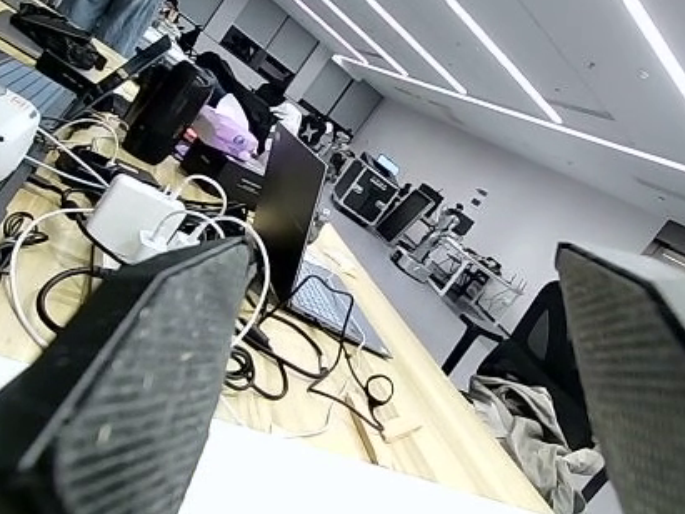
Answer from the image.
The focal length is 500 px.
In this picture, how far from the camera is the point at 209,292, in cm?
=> 8.4 cm
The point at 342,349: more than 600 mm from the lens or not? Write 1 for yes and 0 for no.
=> 1
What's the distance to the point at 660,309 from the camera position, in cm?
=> 6.2 cm
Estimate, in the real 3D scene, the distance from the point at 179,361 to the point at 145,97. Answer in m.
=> 1.087 m
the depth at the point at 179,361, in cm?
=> 7.6 cm
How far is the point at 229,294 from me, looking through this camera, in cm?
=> 9.1 cm
